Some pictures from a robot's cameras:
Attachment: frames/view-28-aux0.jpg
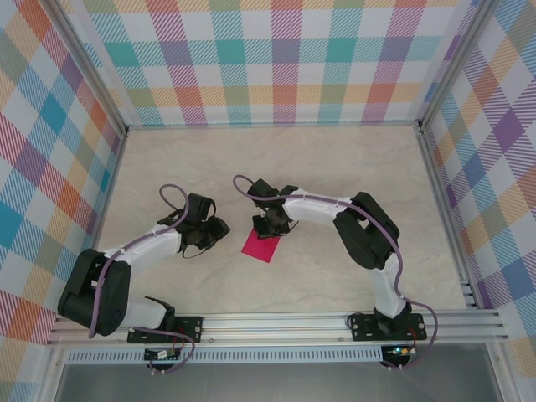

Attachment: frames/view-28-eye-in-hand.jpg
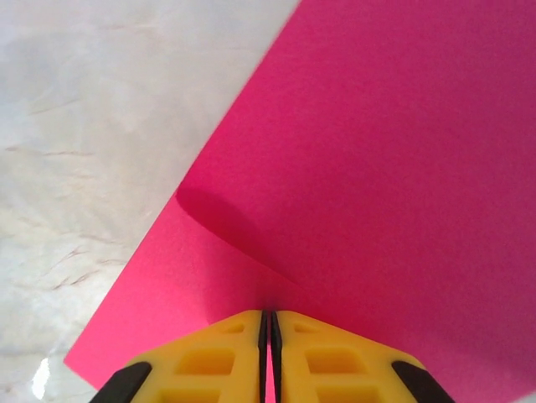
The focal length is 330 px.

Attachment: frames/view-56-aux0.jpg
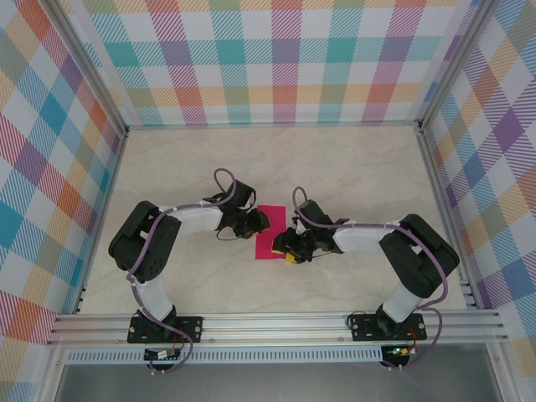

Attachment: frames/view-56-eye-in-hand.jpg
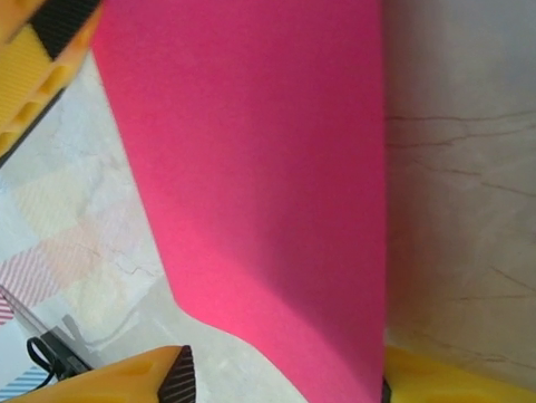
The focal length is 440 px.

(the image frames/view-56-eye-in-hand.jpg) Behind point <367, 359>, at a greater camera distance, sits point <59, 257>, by 0.19 metres.
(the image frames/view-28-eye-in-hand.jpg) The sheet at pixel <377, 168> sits 0.07 metres from the camera.
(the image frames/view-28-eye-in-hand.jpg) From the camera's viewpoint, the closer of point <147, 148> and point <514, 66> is point <514, 66>.
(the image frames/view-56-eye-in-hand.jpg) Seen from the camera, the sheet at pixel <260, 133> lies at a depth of 0.09 metres.
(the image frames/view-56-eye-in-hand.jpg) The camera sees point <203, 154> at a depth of 0.11 metres.
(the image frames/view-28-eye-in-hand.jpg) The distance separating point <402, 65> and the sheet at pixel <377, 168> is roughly 0.02 metres.
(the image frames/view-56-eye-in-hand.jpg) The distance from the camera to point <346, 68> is 0.07 metres.
